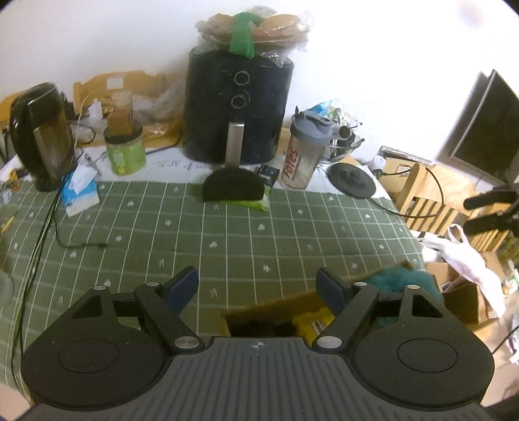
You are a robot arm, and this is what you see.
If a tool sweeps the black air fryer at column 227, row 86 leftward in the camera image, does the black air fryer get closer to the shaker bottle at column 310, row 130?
No
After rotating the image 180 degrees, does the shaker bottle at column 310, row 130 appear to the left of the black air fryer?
Yes
